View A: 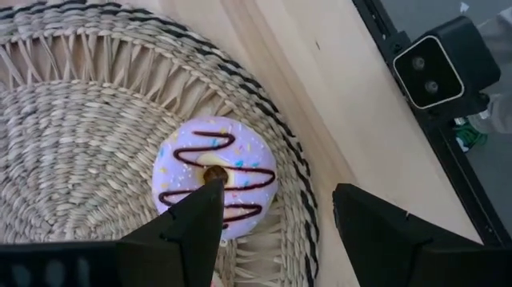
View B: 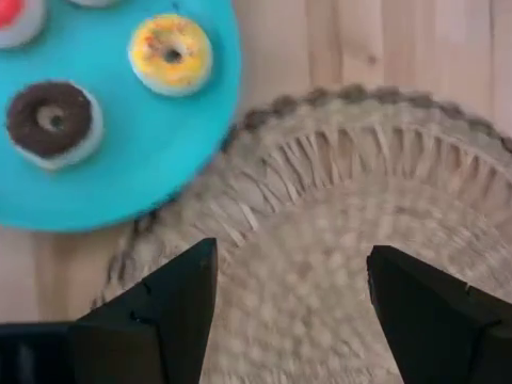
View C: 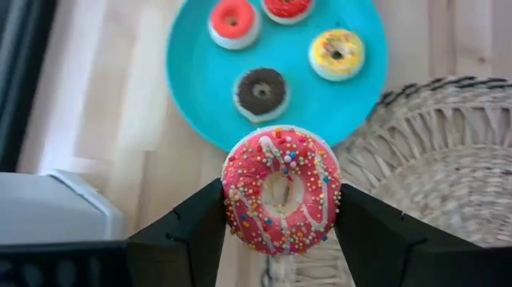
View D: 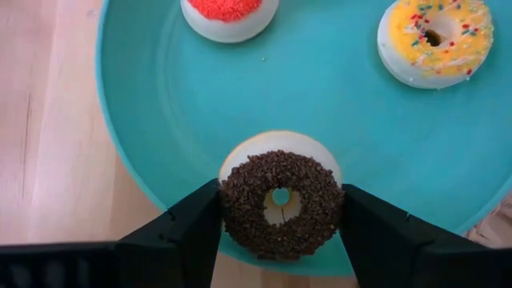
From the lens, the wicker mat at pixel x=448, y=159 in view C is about 0.227 meters away.
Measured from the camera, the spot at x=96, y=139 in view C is 0.253 meters away.
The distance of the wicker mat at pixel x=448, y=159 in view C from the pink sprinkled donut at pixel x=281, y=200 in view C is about 0.207 meters.
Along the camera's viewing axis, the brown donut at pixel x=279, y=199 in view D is 0.096 meters out.
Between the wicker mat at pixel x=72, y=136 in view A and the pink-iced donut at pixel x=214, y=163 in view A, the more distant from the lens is the wicker mat.
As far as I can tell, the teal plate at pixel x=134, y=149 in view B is 0.214 meters from the camera.
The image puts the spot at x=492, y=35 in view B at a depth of 0.264 meters.
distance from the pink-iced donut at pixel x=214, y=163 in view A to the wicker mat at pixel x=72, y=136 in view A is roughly 0.117 meters
